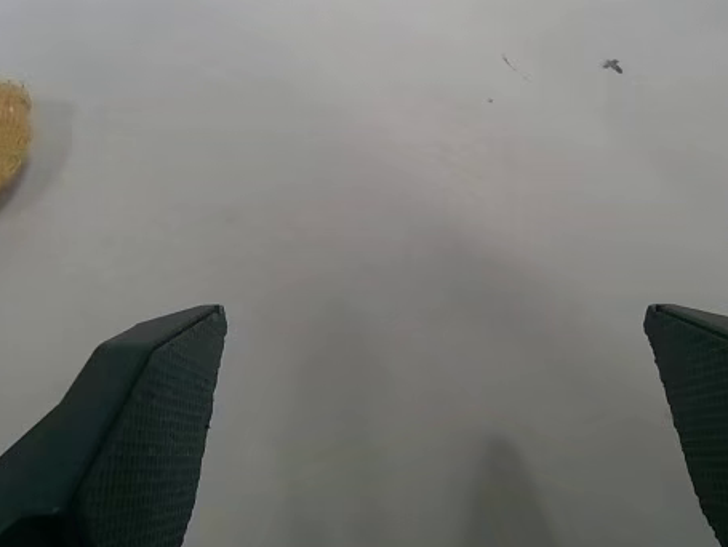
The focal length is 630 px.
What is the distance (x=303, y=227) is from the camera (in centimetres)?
16.6

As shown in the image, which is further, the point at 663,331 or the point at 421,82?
the point at 421,82

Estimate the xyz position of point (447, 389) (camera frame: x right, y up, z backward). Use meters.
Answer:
(0.018, -0.025, -0.133)

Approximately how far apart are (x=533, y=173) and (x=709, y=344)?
102 mm

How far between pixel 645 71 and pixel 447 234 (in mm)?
102

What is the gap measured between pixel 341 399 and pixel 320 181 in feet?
0.228

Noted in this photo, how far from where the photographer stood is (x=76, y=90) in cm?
20.9

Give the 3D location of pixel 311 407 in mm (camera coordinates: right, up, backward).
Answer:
(-11, -28, -130)

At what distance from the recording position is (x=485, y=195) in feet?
0.565

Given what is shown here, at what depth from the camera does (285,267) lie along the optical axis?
6.17 inches

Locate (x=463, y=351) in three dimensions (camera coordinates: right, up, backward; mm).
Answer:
(22, -17, -139)

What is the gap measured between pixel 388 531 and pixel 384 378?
0.032m

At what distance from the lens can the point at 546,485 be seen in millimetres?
118

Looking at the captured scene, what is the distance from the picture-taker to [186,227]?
167 mm

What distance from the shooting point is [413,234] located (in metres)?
0.163

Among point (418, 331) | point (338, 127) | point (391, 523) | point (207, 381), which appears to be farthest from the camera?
point (338, 127)

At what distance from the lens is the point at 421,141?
0.187 meters

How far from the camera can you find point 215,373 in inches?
3.87

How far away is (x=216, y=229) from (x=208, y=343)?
0.250 ft

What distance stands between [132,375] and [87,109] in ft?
0.523

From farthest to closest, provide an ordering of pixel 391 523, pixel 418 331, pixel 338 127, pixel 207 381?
pixel 338 127
pixel 418 331
pixel 391 523
pixel 207 381

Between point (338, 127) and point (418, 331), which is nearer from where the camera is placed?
point (418, 331)

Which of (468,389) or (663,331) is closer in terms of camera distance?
(663,331)
